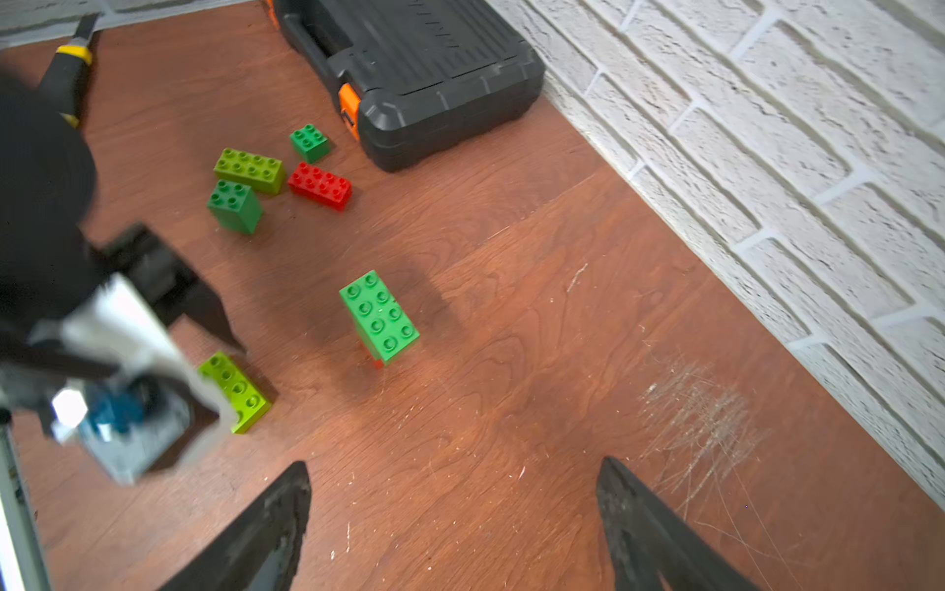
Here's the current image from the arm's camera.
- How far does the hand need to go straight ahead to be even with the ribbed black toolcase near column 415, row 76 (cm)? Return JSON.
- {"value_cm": 38.9}
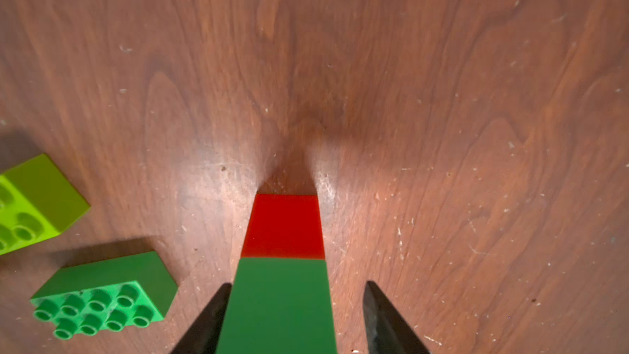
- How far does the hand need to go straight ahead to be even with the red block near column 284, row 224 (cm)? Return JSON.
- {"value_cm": 1.6}
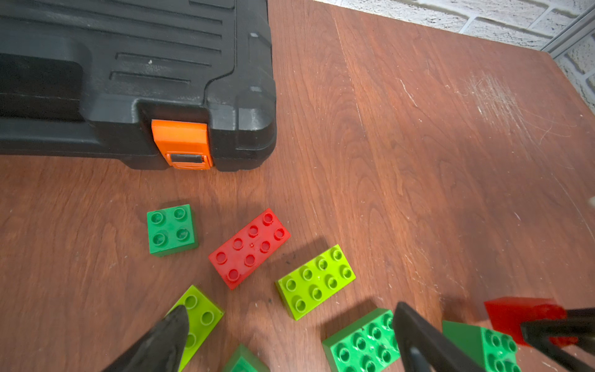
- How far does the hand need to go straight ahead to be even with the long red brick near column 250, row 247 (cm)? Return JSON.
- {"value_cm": 7.5}
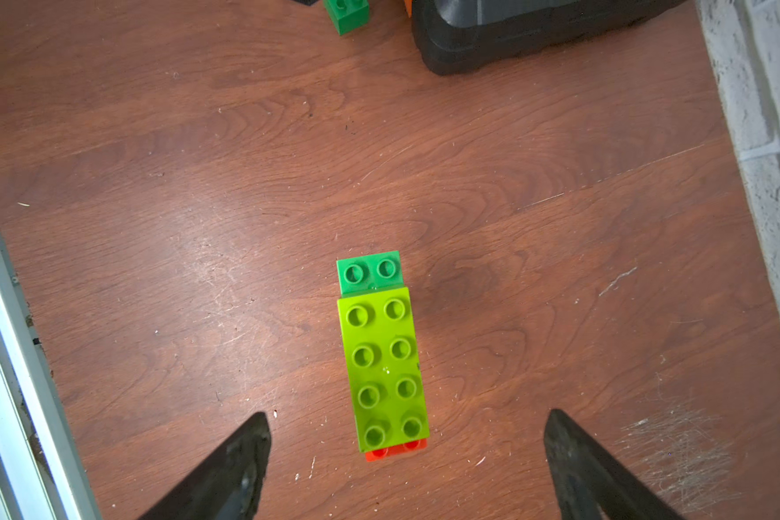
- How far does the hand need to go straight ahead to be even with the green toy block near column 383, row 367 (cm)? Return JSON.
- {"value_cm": 3.4}
